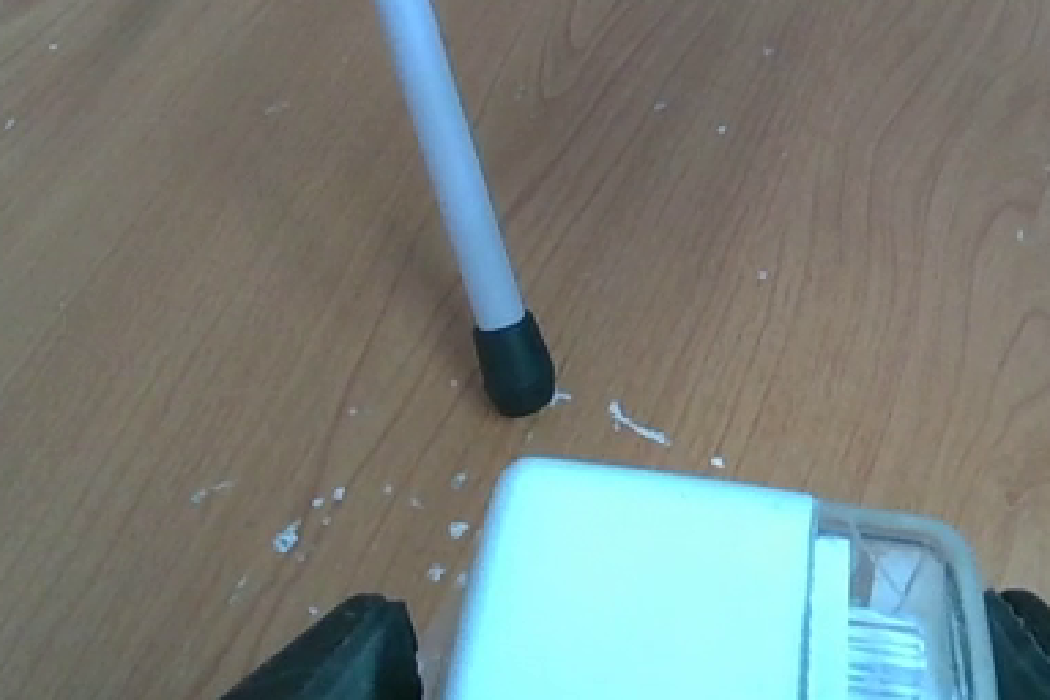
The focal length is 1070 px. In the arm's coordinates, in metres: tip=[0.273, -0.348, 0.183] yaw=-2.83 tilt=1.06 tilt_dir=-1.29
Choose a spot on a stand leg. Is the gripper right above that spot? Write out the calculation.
Stand leg: pixel (507, 337)
Spot straight below the gripper: (687, 662)
Offset right in the picture ≈ -0.040 m
Offset up in the picture ≈ 0.125 m
Picture right, in the arm's axes = (cos(yaw), sin(yaw)) = (cos(-2.83), sin(-2.83)) = (-0.952, -0.307)
Picture up, in the arm's axes = (-sin(yaw), cos(yaw)) = (0.307, -0.952)
Move = offset right × picture right + offset up × picture up = -0.040 × (-0.952, -0.307) + 0.125 × (0.307, -0.952) = (0.076, -0.107) m
Goal = tip + move = (0.273, -0.348) + (0.076, -0.107) = (0.349, -0.455) m
Length of the move = √(0.076² + (-0.107)²) = 0.131 m
Lined up (within 0.02 m)? 0.131 ≥ 0.02, so no
